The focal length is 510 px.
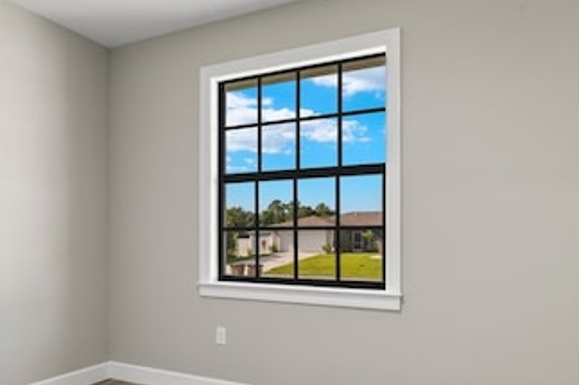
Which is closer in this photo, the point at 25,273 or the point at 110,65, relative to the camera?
the point at 25,273

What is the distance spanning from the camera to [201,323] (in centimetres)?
358

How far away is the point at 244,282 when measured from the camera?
3.60 metres

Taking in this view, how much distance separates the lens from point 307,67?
3.52 metres

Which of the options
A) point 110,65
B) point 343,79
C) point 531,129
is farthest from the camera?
point 110,65

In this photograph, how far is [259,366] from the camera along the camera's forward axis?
3364 mm

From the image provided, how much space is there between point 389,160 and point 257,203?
1020 mm

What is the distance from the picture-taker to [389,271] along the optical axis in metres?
3.05

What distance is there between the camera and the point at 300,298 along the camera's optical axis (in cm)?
328

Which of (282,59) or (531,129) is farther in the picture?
(282,59)

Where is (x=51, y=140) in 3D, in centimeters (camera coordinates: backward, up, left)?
(-356, 36, 170)

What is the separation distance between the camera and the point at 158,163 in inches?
152

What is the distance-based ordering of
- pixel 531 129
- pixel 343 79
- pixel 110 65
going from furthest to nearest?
pixel 110 65 > pixel 343 79 > pixel 531 129

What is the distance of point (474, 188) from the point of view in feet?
9.53

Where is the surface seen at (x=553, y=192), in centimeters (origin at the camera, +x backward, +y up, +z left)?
(-274, -2, -131)

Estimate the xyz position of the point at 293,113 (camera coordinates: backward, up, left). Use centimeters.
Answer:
(-358, 52, -1)

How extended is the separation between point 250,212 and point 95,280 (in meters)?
1.36

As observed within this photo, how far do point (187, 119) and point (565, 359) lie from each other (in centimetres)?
279

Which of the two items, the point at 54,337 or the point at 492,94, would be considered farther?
the point at 54,337

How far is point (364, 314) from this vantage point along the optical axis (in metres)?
3.09

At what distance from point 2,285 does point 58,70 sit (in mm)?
1581

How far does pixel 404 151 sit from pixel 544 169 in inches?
28.2

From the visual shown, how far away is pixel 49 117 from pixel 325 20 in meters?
1.99
